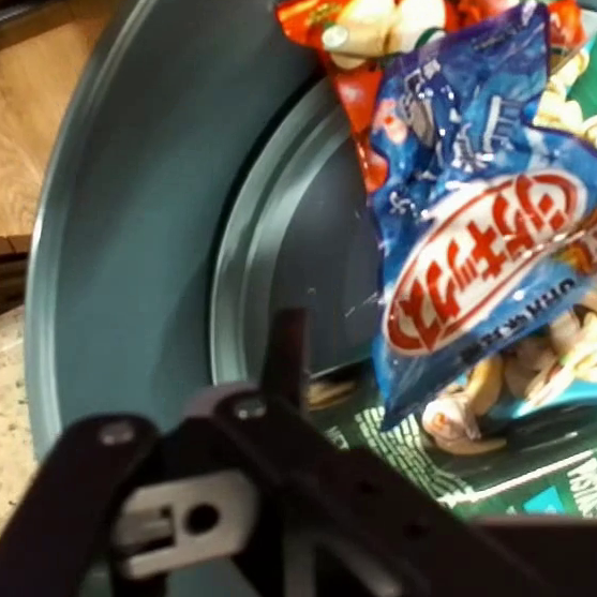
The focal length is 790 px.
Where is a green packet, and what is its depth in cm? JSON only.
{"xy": [581, 454], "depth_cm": 24.2}
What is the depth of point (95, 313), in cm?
20.8
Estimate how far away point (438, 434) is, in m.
0.248
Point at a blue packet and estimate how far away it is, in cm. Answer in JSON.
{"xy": [505, 208], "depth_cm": 22.6}
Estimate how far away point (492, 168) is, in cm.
22.8
